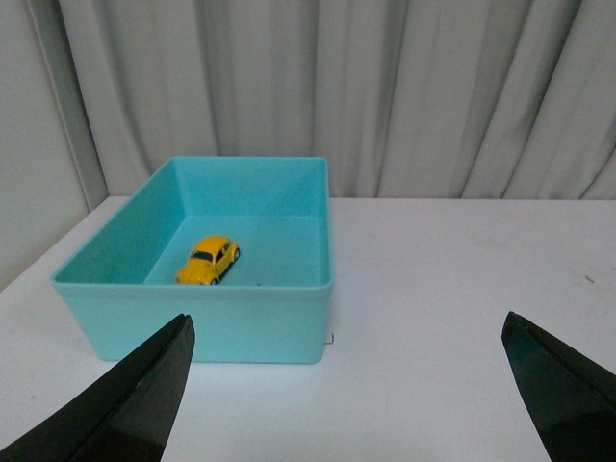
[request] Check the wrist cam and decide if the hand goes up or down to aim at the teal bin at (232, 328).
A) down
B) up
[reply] A
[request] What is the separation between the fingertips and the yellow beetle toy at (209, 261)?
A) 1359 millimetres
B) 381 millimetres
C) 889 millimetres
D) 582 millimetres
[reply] B
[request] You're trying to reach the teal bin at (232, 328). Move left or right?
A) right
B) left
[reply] B
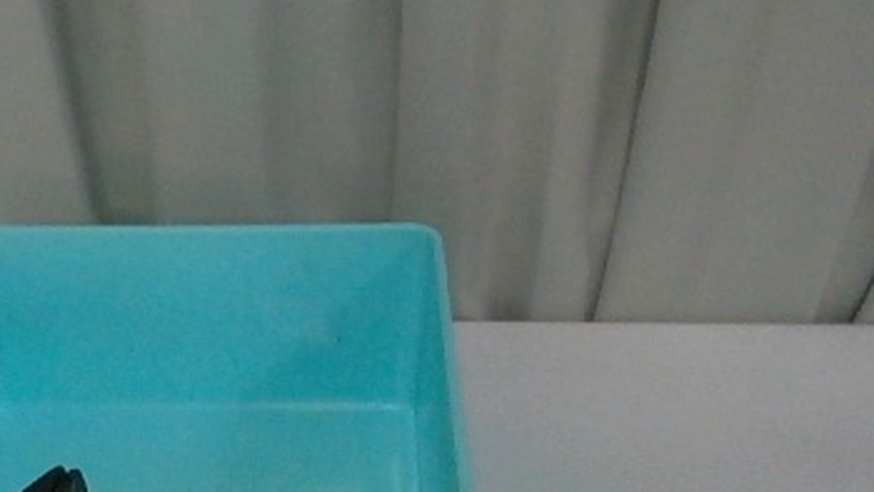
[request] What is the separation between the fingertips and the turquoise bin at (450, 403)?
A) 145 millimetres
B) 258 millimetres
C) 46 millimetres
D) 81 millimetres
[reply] B
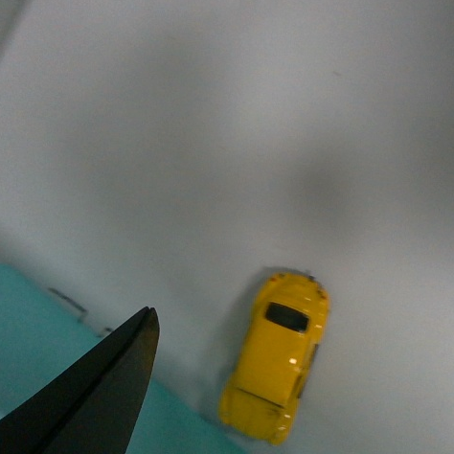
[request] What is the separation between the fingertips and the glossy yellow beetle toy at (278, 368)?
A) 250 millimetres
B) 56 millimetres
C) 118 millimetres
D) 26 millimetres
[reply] C
